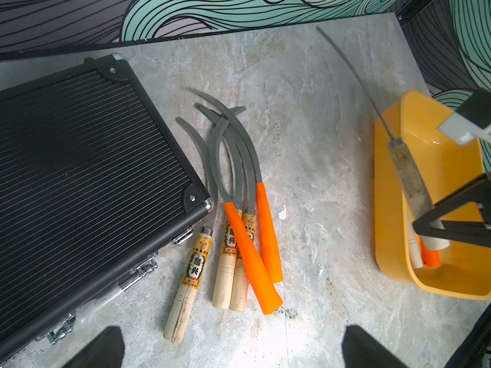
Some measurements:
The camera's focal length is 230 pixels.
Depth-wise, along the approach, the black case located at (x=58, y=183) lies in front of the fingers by 14.4 centimetres.
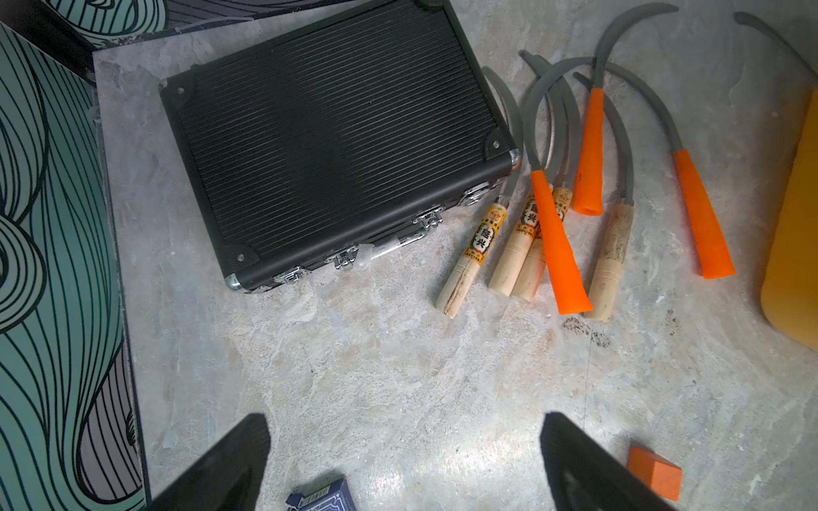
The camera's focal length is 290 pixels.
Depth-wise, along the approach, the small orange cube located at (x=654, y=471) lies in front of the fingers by 10.0 centimetres.
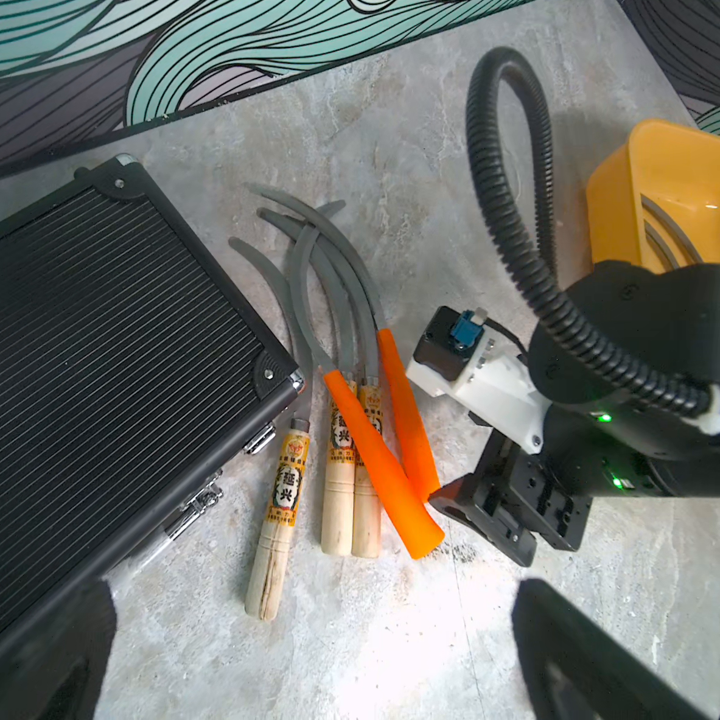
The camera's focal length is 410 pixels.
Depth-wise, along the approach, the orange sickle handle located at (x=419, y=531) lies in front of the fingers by 15.2 centimetres.
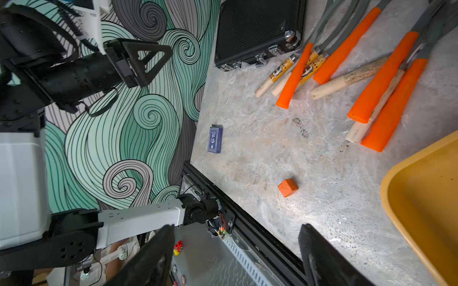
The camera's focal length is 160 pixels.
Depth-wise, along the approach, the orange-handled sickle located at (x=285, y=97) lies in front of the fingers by 30.8 centimetres.
